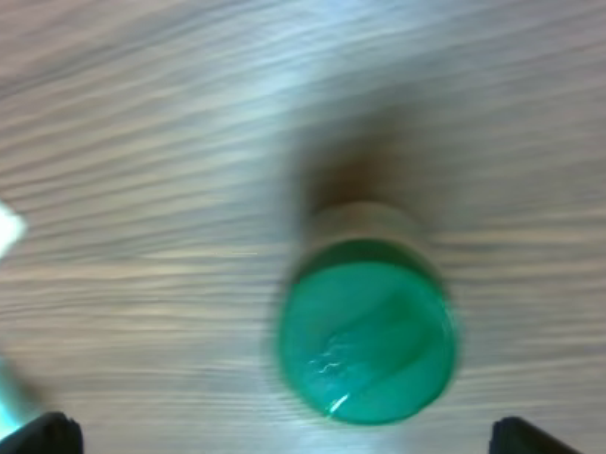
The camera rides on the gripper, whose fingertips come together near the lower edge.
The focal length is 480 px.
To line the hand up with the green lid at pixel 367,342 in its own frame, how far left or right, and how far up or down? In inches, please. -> It's 0.9 in right and 0.8 in down in the gripper's frame.
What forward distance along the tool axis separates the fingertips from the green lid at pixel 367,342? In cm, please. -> 6.5 cm or so.
